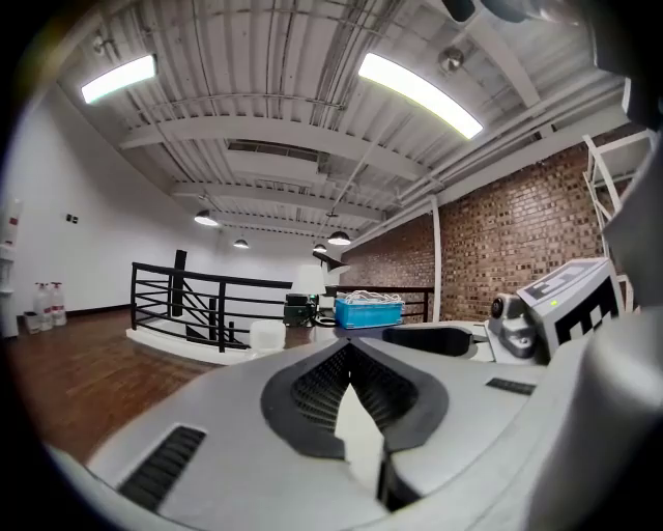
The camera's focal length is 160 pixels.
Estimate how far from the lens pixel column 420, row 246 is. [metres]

2.615m

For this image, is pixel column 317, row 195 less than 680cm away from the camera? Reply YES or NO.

YES

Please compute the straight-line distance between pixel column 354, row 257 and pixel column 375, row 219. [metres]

1.734m

